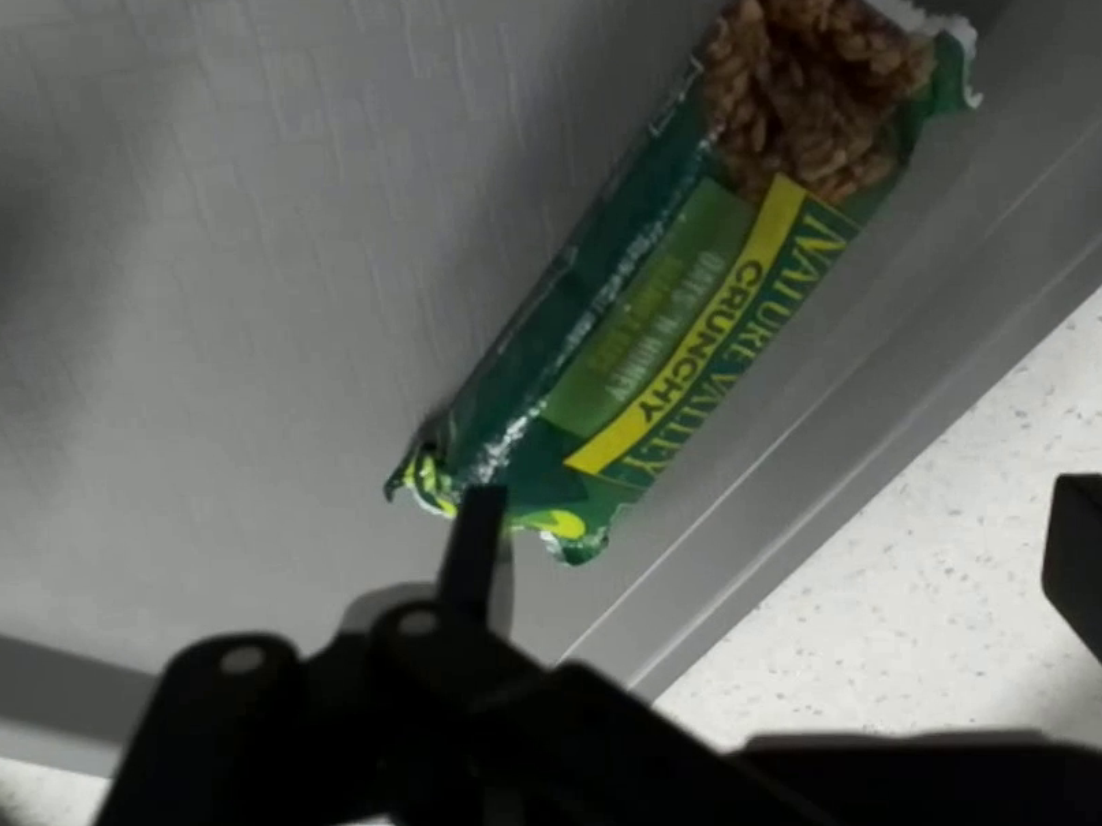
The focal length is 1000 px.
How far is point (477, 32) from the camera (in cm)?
16.5
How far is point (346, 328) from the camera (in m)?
0.19
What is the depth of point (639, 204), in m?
0.17
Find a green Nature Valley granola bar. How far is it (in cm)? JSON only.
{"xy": [750, 187], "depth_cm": 16.6}
